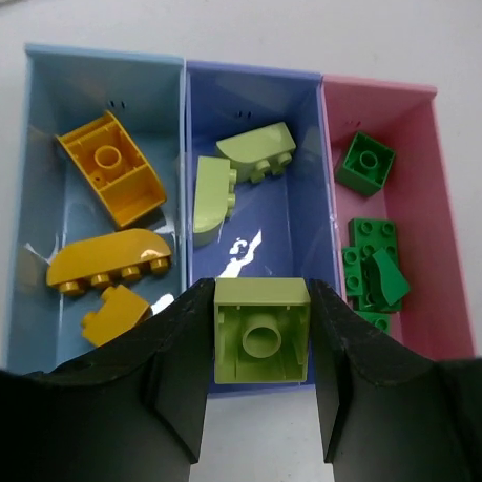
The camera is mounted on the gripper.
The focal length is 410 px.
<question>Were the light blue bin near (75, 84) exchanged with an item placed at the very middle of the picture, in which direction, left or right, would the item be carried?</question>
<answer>left</answer>
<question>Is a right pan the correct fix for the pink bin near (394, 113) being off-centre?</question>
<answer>yes</answer>
